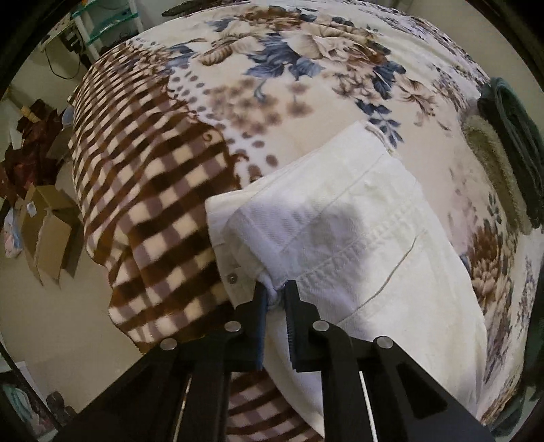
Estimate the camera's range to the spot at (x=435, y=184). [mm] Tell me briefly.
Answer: In camera coordinates, the spot at (x=435, y=184) has a depth of 194 millimeters.
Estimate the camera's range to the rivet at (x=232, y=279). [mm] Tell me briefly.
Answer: In camera coordinates, the rivet at (x=232, y=279) has a depth of 144 millimeters.
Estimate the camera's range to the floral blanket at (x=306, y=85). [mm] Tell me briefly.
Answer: In camera coordinates, the floral blanket at (x=306, y=85) has a depth of 204 millimeters.
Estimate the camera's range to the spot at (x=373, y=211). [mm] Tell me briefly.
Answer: In camera coordinates, the spot at (x=373, y=211) has a depth of 156 millimeters.
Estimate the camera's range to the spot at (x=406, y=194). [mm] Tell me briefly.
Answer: In camera coordinates, the spot at (x=406, y=194) has a depth of 170 millimeters.
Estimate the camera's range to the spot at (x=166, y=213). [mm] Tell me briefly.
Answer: In camera coordinates, the spot at (x=166, y=213) has a depth of 154 millimeters.
